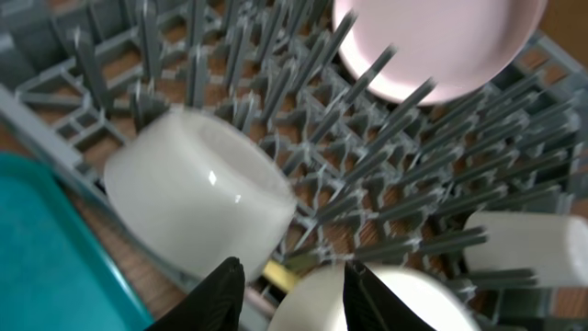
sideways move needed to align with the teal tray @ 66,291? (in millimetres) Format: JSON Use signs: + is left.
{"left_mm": 162}
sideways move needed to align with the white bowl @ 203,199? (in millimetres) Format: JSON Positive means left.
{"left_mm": 42}
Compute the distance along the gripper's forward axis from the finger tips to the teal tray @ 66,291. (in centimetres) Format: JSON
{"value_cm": 7.9}
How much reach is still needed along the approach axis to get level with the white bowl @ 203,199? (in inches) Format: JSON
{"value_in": 1.9}
